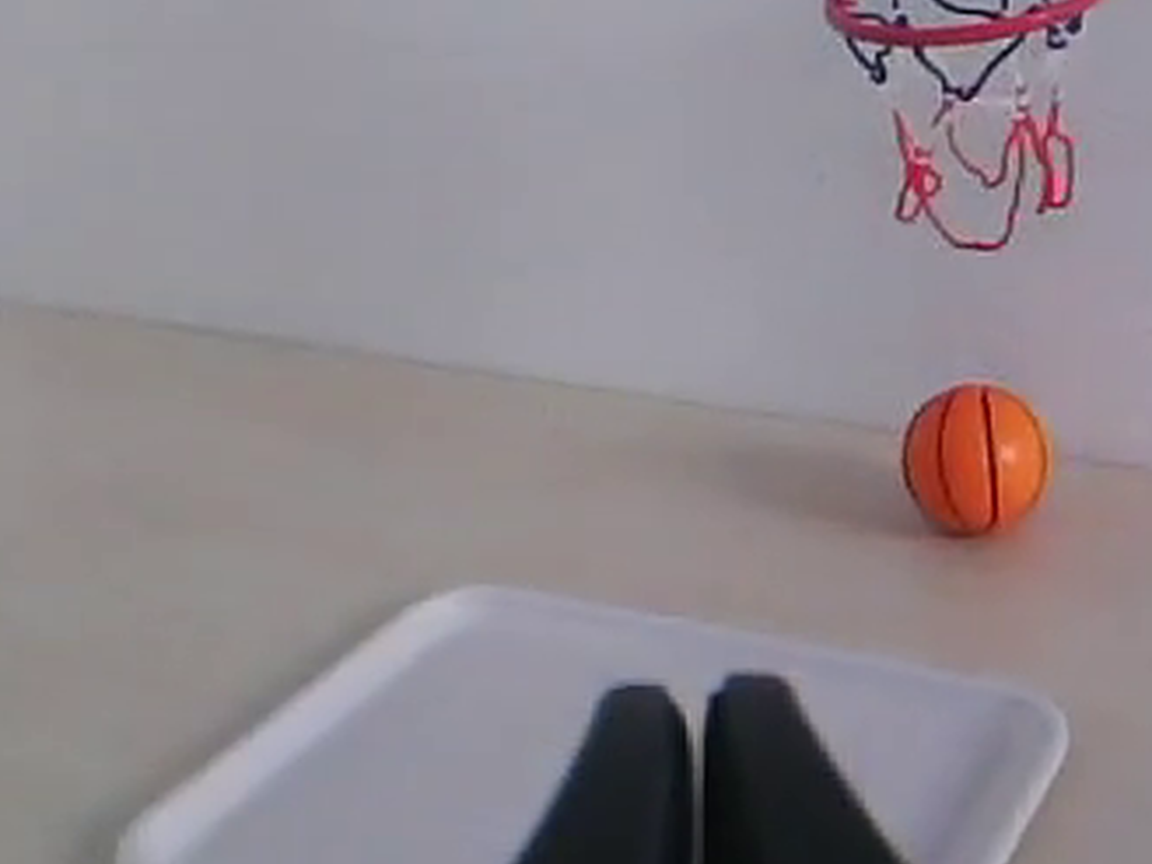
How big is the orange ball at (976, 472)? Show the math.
Physical size ≈ 6.1 cm
Opposite edges: (976, 386), (976, 533)
Size in the image = 533 − 386 = 147 px
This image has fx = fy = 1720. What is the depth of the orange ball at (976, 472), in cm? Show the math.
Depth = focal length × physical size ÷ size in the image = 1720 × 6.1 ÷ 147 = 71.4 cm
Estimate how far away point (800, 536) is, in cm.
72.3
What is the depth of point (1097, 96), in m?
0.699
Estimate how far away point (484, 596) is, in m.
0.685
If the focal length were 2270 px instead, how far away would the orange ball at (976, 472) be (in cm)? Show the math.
Depth = focal length × physical size ÷ size in the image = 2270 × 6.1 ÷ 147 = 94.2 cm
